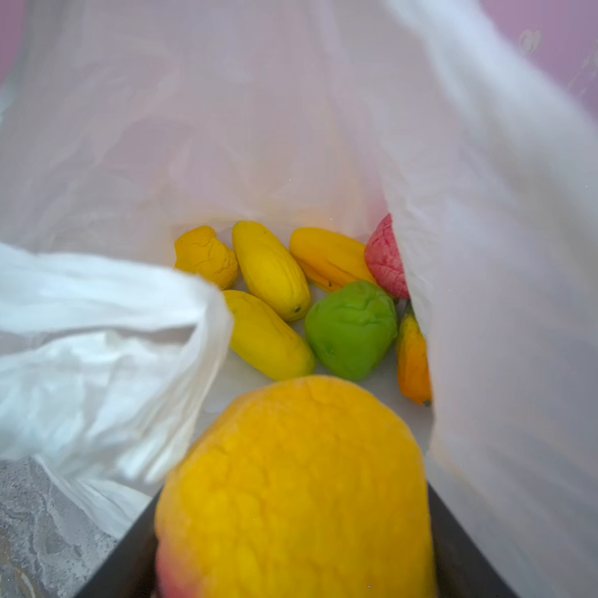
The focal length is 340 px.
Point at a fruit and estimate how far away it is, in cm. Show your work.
Pixel: (270, 268)
Opposite edges: (234, 226), (302, 316)
Apparent size = √((302 − 234)² + (316 − 226)²) = 113 px
Real size ≈ 11.6 cm
Depth = focal length × real size ÷ apparent size = 340 × 11.6 ÷ 113 = 34.9 cm
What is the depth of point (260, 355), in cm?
29.8
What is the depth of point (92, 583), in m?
0.064
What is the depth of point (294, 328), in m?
0.337
